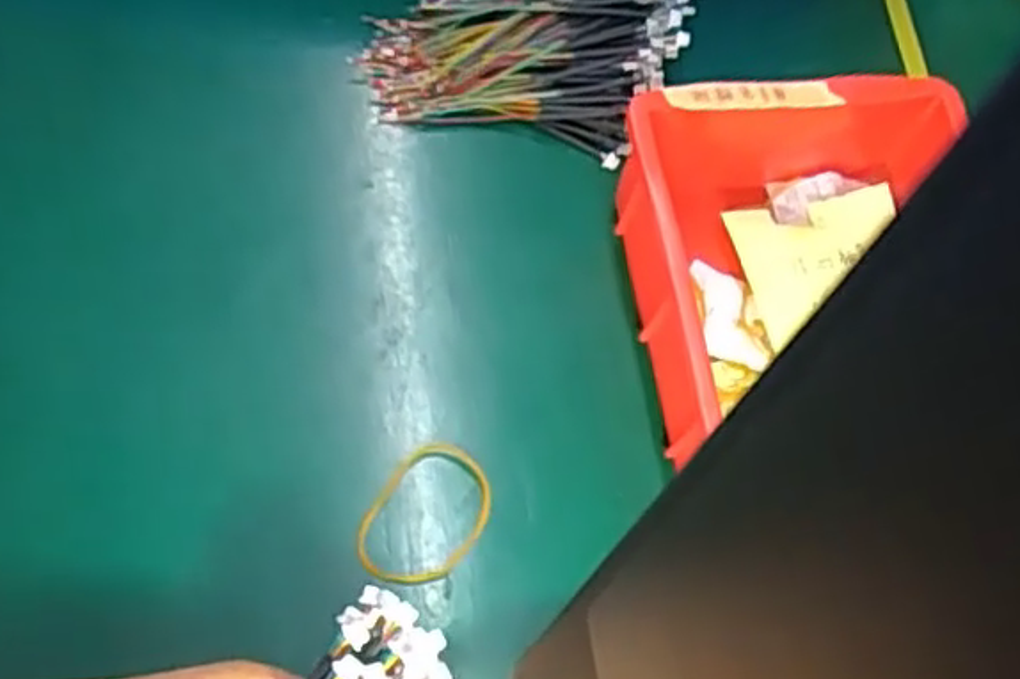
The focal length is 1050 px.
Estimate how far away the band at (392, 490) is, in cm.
37.5
